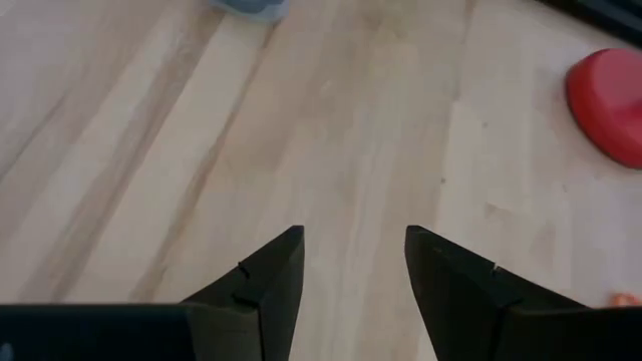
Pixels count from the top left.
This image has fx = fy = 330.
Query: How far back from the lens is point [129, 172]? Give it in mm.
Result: 229
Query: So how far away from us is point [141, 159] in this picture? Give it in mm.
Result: 234
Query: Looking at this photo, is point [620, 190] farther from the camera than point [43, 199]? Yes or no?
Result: Yes
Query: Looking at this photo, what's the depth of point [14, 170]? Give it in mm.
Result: 212
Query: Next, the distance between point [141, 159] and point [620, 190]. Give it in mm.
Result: 458
